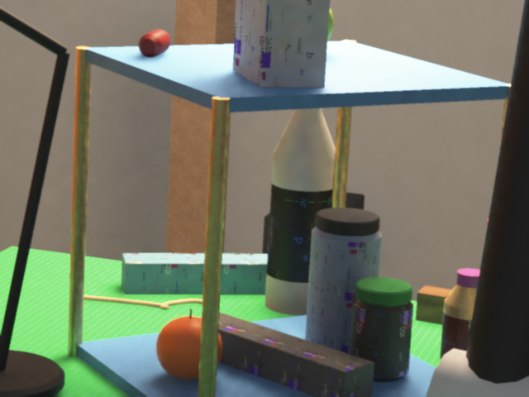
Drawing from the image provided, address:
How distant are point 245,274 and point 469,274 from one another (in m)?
0.357

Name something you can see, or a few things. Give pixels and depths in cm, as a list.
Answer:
- bottle (297,208): 192.4 cm
- box (293,361): 165.9 cm

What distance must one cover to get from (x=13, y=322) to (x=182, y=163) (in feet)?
7.144

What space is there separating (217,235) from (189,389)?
238 mm

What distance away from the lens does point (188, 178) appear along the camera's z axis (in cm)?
382.0

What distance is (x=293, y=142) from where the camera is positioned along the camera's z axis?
1919mm

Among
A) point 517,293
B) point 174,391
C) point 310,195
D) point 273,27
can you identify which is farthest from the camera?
point 310,195

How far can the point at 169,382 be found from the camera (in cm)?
166.4

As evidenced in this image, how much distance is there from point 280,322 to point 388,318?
230 millimetres

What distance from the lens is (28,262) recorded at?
2112mm

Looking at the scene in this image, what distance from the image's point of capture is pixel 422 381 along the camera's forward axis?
1.708m

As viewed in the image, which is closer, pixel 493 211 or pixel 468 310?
pixel 493 211

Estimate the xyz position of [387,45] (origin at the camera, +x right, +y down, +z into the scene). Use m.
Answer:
(0.371, -0.461, 5.023)

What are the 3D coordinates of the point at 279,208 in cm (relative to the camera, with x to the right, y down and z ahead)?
(1.8, 1.2, 193.6)

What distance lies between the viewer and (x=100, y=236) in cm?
517.1

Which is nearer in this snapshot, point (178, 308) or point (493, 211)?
point (493, 211)

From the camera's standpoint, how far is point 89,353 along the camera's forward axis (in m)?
1.738

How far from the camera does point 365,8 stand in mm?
4998
